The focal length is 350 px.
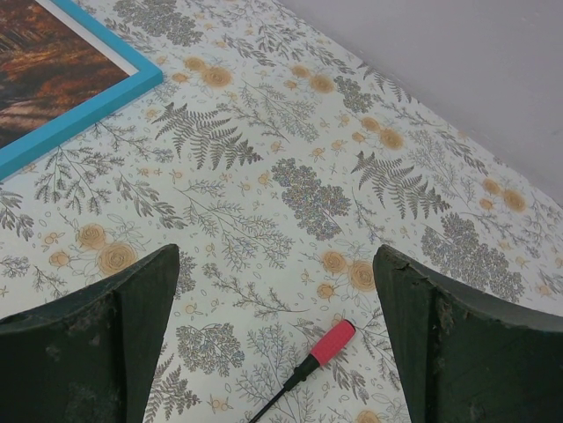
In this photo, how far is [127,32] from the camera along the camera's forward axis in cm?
53.8

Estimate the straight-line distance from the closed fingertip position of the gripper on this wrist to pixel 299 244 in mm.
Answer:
282

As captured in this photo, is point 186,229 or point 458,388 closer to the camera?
point 458,388

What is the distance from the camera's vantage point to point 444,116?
1.951 feet

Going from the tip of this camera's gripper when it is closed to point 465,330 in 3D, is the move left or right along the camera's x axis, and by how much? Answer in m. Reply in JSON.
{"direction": "right", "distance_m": 0.044}

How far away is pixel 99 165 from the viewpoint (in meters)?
0.424

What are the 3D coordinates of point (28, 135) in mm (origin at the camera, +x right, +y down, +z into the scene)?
(-297, -91, 403)

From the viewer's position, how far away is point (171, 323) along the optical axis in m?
0.358

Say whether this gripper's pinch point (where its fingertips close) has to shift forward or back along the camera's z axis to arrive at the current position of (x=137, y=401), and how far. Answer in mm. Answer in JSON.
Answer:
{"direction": "back", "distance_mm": 43}

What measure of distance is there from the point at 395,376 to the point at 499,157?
1.368 feet

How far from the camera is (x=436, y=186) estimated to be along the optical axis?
519 millimetres

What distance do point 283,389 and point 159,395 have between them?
120 millimetres

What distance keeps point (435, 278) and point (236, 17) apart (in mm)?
636

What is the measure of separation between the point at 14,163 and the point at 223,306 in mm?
290

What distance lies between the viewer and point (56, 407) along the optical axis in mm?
71

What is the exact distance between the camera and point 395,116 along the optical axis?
571 mm

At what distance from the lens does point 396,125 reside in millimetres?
561

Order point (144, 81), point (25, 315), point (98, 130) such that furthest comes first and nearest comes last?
point (144, 81) → point (98, 130) → point (25, 315)

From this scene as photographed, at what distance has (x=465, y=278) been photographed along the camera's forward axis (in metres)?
0.456

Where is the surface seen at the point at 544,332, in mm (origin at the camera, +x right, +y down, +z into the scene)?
(44, 20, 57)

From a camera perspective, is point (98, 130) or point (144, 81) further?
point (144, 81)

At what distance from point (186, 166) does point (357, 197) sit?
0.234m

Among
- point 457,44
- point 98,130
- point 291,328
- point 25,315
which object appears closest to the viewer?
point 25,315

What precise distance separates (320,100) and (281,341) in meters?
0.371

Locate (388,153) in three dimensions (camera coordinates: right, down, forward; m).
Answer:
(0.167, -0.091, 0.529)

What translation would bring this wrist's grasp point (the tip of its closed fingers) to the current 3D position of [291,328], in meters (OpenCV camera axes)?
(0.015, 0.110, 0.231)

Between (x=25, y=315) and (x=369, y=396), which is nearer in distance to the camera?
(x=25, y=315)
